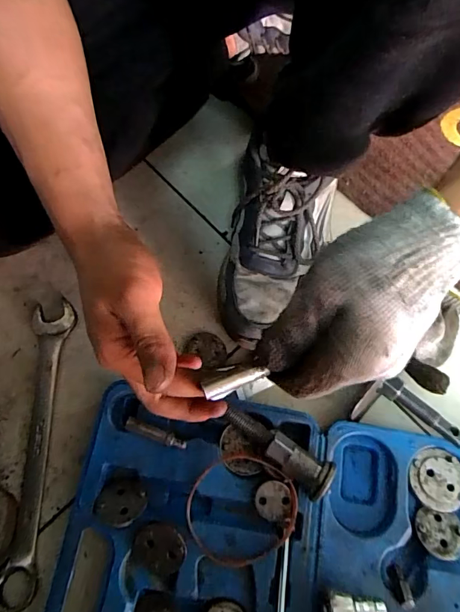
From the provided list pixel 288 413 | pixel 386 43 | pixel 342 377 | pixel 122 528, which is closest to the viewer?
pixel 386 43

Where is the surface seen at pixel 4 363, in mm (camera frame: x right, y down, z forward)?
(-217, 55, 409)

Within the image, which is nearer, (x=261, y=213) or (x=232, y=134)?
(x=261, y=213)

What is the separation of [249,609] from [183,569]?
59 millimetres

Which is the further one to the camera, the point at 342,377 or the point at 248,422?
the point at 248,422

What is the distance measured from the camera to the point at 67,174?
0.268 metres

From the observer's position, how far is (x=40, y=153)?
0.869ft

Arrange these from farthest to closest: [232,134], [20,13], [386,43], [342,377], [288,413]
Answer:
1. [232,134]
2. [288,413]
3. [20,13]
4. [342,377]
5. [386,43]

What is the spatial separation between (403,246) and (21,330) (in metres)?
0.363

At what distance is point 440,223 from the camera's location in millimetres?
216

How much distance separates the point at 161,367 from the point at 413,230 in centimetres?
15.5

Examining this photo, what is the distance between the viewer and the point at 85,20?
1.006 feet

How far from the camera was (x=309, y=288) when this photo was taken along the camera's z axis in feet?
0.764

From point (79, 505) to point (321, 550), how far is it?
7.87 inches

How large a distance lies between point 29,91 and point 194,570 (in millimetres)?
369

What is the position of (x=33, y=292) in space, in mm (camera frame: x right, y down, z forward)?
(-202, -15, 432)

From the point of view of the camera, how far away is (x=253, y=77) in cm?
51.5

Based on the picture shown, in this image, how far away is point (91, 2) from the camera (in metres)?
0.302

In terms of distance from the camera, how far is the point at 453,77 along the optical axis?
0.612ft

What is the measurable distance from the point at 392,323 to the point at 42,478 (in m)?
0.327

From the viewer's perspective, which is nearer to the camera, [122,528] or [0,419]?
[122,528]

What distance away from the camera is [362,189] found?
1.576 feet

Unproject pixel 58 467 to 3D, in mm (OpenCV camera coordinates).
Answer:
(-153, 144, 385)
